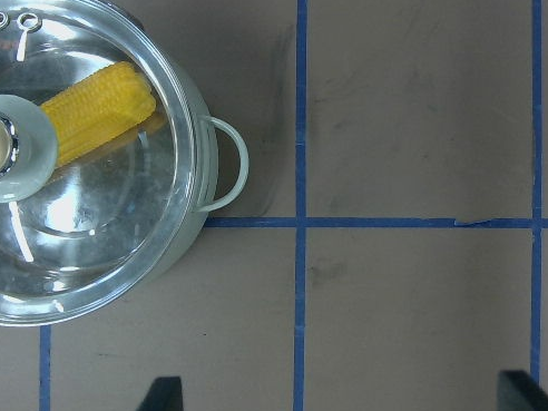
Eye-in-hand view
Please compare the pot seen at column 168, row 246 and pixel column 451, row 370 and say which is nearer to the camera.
the pot seen at column 168, row 246
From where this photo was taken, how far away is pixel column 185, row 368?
50.9 cm
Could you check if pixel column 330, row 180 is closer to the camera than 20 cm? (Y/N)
N
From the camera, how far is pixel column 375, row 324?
50.6 cm
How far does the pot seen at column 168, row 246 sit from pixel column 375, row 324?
23.3 cm
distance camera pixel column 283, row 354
50.8 cm
